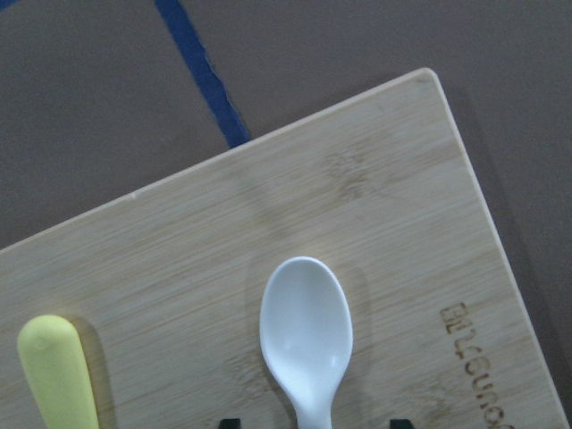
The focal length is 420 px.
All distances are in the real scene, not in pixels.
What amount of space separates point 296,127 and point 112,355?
4.48 inches

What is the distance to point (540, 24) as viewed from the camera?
16.0 centimetres

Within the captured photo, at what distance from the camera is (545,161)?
0.165m

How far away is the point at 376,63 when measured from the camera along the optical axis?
0.163 metres

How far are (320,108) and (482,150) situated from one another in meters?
0.067

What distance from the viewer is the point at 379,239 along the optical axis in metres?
0.156

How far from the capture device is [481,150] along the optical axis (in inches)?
6.52

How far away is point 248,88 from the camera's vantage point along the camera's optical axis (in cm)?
16.7

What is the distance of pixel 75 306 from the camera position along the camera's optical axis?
16.2 cm

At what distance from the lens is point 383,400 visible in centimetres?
16.2

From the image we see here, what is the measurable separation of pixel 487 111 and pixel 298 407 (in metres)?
0.135

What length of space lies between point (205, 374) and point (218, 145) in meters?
0.091

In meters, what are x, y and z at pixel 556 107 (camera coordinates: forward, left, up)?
(0.162, -0.106, 0.043)

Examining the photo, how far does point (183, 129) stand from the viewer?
0.169 metres

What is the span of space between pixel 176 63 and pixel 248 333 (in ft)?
0.366

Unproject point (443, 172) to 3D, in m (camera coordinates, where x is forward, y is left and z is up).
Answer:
(0.153, -0.058, 0.016)

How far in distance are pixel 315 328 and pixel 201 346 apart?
46mm

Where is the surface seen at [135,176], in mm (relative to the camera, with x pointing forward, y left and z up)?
(171, 62, 17)
